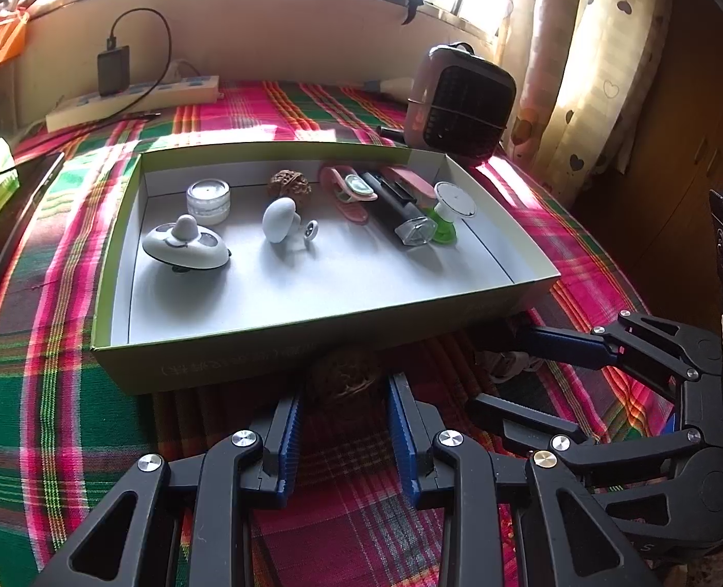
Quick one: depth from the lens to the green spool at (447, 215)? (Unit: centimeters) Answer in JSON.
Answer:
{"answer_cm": 20.3}
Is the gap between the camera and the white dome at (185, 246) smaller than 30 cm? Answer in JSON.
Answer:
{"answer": true}
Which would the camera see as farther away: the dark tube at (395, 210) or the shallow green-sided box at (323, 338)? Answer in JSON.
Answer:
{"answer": "dark tube"}
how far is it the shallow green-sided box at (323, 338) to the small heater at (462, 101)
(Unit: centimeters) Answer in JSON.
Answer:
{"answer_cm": 29.4}
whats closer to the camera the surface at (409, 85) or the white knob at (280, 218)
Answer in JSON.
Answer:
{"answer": "white knob at (280, 218)"}
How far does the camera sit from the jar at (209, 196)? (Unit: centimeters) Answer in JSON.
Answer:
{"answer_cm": 16.0}
